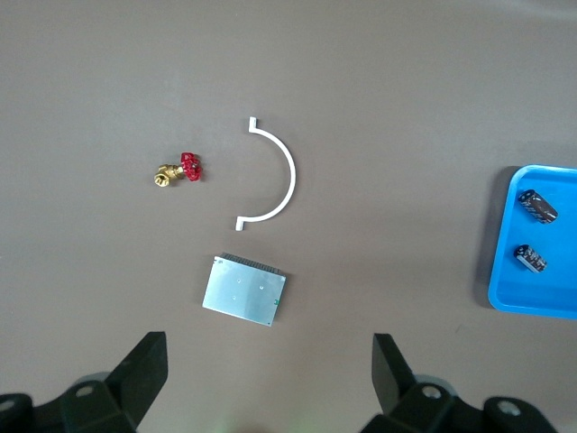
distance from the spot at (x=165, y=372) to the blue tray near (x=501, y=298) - 65.8 centimetres
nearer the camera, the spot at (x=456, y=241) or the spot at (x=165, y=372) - The spot at (x=165, y=372)
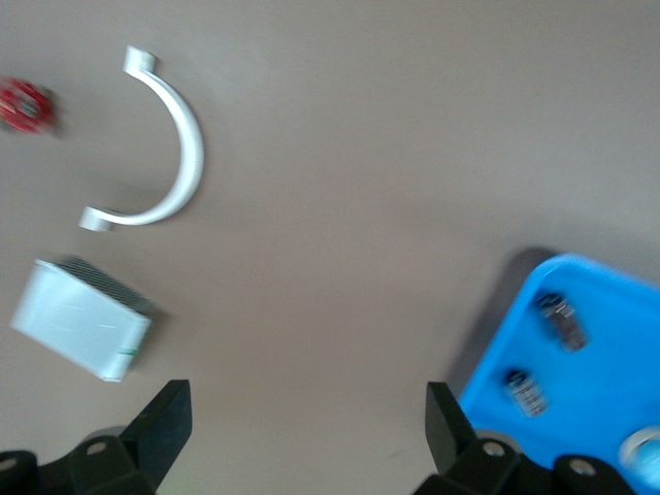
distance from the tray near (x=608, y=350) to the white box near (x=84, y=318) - 59.6 centimetres
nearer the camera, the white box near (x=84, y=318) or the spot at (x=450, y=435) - The spot at (x=450, y=435)
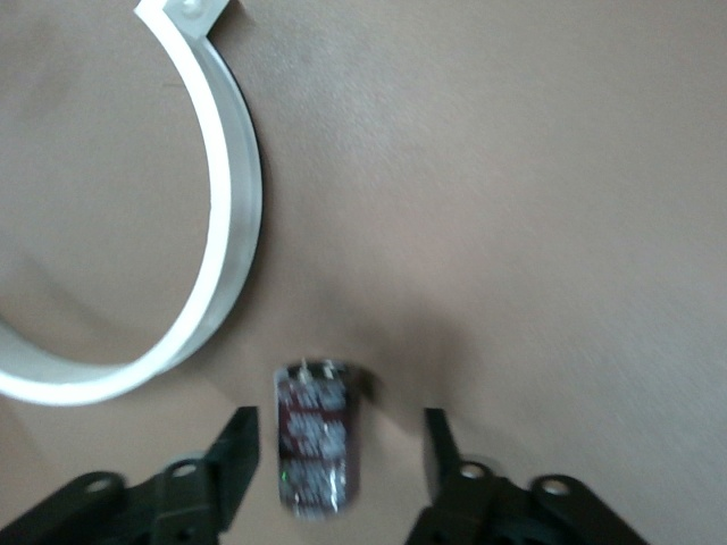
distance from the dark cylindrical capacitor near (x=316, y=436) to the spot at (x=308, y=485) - 1.7 centimetres
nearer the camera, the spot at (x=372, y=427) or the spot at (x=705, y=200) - The spot at (x=705, y=200)
